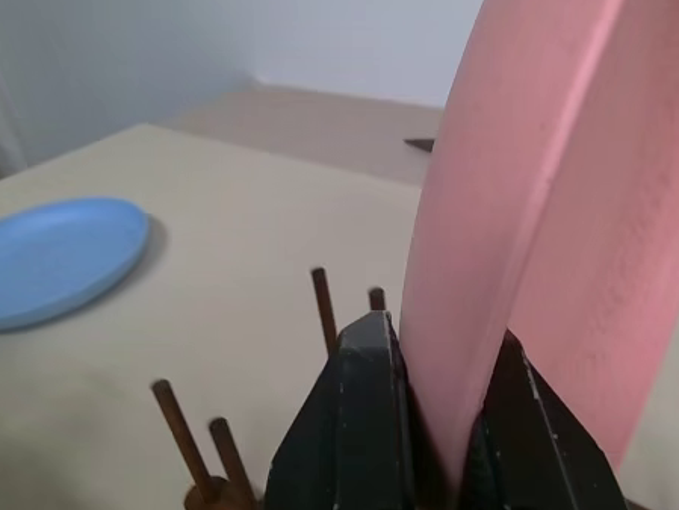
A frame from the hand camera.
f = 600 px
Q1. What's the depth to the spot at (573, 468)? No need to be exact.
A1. 6 cm

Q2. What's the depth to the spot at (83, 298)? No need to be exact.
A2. 46 cm

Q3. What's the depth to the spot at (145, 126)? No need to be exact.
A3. 85 cm

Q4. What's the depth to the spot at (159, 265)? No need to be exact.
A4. 51 cm

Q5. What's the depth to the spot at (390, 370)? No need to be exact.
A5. 7 cm

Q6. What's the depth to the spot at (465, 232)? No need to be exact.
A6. 6 cm

